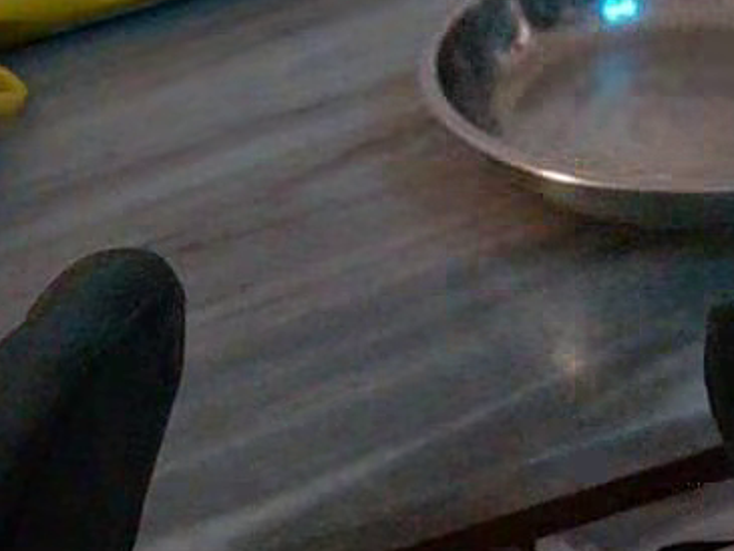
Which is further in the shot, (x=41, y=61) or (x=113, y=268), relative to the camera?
(x=41, y=61)

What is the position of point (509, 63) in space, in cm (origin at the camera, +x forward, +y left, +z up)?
(27.6, -4.9, 7.3)

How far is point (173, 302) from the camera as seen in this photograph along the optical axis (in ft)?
0.313

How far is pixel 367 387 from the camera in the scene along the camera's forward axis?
190 mm

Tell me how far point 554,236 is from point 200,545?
0.396 feet

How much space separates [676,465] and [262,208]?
146mm

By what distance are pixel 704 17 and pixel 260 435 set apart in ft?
0.695

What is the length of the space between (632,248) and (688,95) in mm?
79

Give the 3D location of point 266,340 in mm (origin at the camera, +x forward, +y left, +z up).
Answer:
(208, 26, -17)

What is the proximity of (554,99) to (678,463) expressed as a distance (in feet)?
0.459

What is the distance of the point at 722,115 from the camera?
0.825 feet

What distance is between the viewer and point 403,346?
19.8 cm

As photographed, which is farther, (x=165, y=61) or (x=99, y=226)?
(x=165, y=61)

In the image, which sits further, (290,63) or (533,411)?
(290,63)

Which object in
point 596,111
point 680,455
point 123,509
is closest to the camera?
point 123,509

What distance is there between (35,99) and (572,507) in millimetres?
298

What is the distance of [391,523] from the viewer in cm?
16.6

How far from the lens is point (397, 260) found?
0.226m

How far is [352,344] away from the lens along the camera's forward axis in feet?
0.661

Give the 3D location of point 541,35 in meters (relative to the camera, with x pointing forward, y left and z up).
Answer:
(0.283, -0.061, 0.084)

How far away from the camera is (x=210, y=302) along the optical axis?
22.4 cm

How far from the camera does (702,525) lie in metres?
0.645

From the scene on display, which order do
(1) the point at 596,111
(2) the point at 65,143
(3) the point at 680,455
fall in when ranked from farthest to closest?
(2) the point at 65,143 > (1) the point at 596,111 > (3) the point at 680,455
